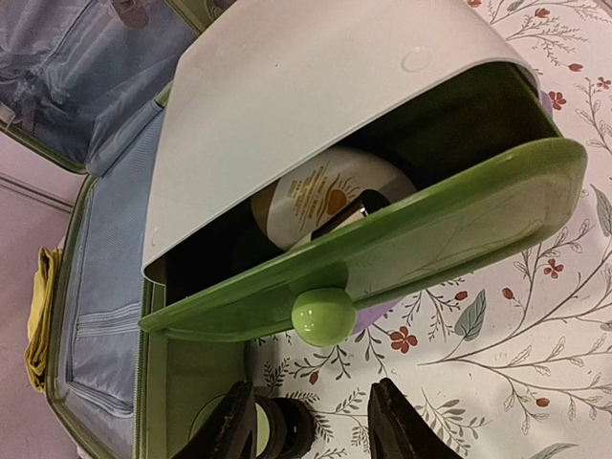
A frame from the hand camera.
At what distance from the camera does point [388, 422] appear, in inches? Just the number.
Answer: 3
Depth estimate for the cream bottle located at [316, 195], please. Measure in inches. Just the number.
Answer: 6
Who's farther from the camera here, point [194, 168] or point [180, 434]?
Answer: point [180, 434]
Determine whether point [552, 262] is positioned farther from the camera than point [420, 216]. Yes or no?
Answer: yes
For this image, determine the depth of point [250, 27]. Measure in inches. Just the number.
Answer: 6
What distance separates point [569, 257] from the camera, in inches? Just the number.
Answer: 6
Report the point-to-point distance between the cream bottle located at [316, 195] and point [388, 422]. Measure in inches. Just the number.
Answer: 4
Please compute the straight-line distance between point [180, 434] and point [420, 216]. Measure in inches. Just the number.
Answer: 9
